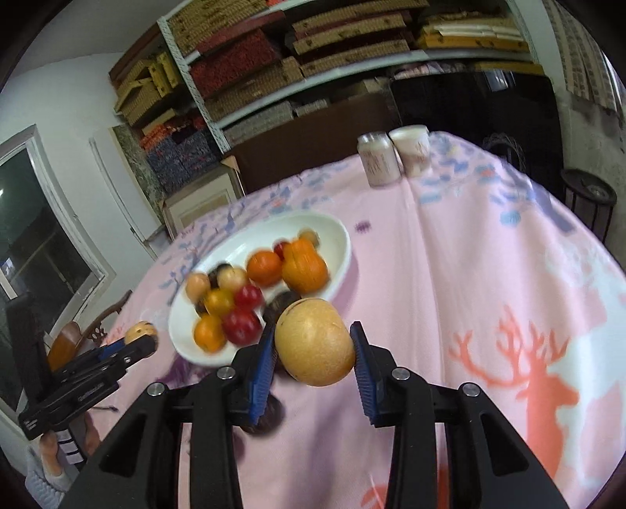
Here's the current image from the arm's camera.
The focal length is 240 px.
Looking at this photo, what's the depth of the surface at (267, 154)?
~1118 millimetres.
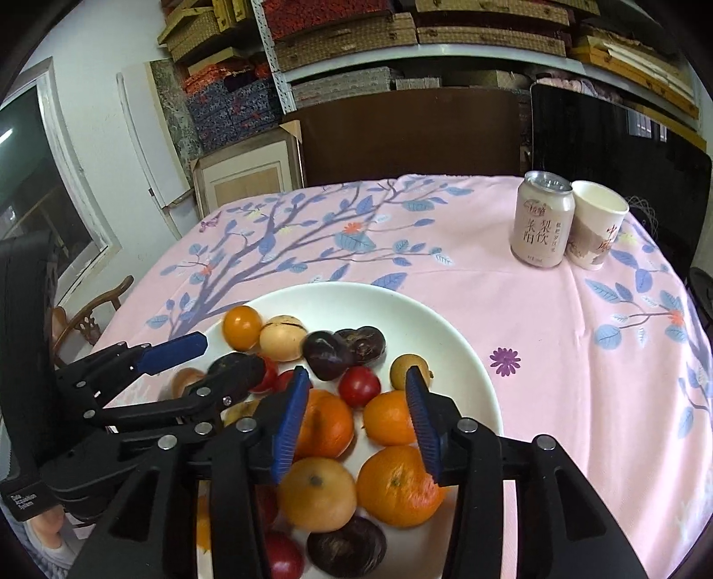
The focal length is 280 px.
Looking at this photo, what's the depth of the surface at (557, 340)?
~187 millimetres.
